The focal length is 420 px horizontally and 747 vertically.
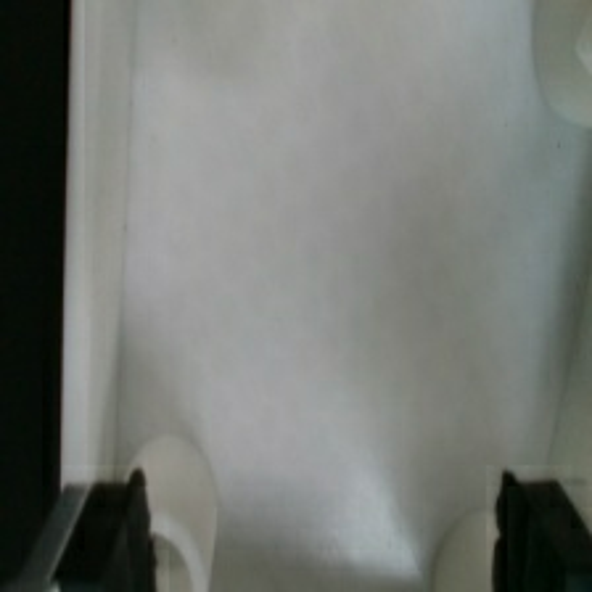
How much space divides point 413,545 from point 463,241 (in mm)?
65

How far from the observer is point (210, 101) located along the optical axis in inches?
4.95

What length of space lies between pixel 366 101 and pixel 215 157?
0.155 feet

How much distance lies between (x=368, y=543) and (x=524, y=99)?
99 mm

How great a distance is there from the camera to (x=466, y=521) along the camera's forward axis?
148 millimetres

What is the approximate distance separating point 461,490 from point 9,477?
0.517 ft

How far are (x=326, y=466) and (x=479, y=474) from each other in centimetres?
5.5

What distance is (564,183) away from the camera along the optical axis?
13.4 cm

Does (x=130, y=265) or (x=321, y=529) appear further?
(x=321, y=529)

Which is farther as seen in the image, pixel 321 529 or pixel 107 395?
pixel 321 529

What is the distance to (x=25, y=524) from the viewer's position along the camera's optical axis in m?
0.14

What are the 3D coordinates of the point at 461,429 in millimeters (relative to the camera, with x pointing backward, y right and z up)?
(-149, 57, -28)

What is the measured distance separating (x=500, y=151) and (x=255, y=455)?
98 mm

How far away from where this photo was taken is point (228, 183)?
0.13m

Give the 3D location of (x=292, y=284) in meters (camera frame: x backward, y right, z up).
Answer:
(-0.136, -0.003, 0.001)

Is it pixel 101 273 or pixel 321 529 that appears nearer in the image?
pixel 101 273

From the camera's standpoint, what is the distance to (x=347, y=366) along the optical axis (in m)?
0.14

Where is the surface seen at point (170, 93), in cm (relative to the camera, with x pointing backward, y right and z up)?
(-12.5, -3.9, 3.3)

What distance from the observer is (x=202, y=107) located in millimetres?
126

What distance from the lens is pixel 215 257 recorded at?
0.13m

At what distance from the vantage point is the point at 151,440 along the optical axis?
0.14 m
